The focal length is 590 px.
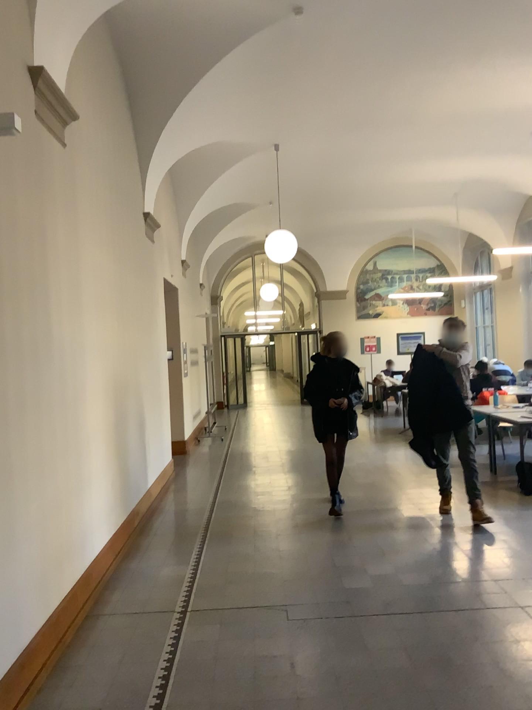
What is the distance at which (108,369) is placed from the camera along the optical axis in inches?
186

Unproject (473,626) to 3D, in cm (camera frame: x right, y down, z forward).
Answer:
(117, 156, 330)

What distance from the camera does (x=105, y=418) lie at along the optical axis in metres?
4.58

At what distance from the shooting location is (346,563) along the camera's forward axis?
171 inches

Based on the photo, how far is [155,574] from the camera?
14.0ft

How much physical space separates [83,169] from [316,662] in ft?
11.7

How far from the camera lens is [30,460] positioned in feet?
9.83

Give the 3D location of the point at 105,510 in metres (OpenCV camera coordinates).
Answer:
(-1.22, 1.25, 4.52)

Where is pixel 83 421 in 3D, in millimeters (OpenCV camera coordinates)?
(-1216, 497, 3945)

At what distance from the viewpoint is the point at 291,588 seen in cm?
394

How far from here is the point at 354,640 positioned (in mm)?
3191

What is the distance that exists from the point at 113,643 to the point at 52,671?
0.35 metres

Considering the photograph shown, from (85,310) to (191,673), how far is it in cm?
239

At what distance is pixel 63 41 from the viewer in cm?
359

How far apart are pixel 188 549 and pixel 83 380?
173 cm

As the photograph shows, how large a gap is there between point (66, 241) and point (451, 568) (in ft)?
11.2

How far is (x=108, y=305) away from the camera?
15.8 ft
